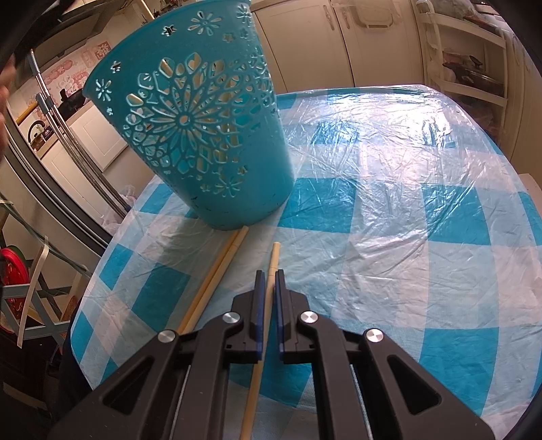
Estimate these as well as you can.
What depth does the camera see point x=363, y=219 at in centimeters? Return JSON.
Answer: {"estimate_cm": 13.4}
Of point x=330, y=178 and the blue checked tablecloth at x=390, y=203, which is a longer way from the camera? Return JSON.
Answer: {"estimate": "point x=330, y=178"}
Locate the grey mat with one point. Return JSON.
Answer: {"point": null}
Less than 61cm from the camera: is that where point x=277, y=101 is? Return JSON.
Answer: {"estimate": true}
